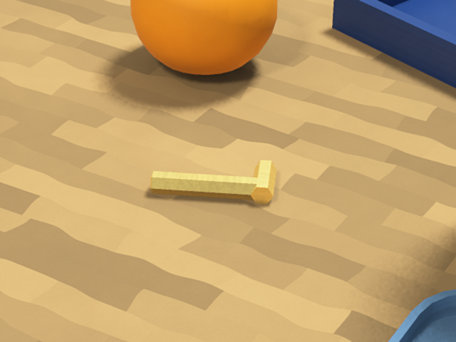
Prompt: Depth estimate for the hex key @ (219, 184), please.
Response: 50.1 centimeters

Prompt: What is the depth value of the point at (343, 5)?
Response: 62.1 centimeters

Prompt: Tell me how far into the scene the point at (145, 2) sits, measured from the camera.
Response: 56.1 centimeters

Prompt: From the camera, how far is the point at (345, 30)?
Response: 62.6 centimeters

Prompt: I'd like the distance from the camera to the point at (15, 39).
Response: 61.8 centimeters

